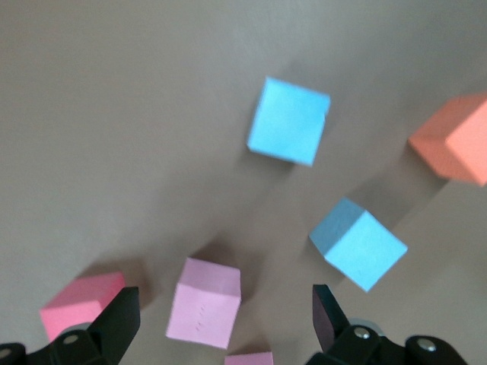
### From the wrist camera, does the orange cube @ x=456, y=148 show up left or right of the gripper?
right

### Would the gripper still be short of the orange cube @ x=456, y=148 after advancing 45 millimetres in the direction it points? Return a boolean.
true

